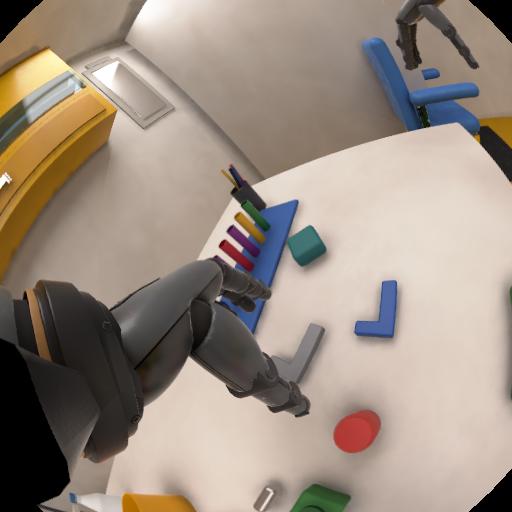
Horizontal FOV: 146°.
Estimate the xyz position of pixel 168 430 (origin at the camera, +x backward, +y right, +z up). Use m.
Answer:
(-0.297, -0.196, -0.391)

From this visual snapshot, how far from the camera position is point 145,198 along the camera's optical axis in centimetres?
125.5

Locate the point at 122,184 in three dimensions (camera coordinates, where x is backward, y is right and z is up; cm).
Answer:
(-112.5, -93.4, 50.0)

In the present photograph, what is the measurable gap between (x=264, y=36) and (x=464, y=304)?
1715 millimetres

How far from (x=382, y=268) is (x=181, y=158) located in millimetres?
1698

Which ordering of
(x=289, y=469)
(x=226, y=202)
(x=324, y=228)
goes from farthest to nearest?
(x=226, y=202), (x=324, y=228), (x=289, y=469)

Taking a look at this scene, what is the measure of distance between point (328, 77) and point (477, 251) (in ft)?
4.874

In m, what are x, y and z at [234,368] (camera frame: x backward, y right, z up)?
(-0.081, -0.010, -0.051)

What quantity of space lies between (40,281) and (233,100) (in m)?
1.858

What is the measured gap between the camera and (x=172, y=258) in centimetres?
138.7

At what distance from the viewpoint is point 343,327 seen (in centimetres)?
24.5

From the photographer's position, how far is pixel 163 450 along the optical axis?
26.3cm

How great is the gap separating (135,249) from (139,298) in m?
1.359

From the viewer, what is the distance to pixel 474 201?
0.176m

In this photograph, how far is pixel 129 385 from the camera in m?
0.040

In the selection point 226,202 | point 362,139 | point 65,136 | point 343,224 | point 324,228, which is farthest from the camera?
point 226,202

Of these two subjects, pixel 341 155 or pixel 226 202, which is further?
pixel 226 202

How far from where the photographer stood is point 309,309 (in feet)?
0.982

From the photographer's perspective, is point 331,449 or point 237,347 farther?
point 331,449

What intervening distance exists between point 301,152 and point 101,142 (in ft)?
5.328

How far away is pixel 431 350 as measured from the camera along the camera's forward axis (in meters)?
0.148

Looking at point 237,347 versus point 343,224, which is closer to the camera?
point 237,347

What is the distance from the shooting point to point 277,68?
99.7 cm
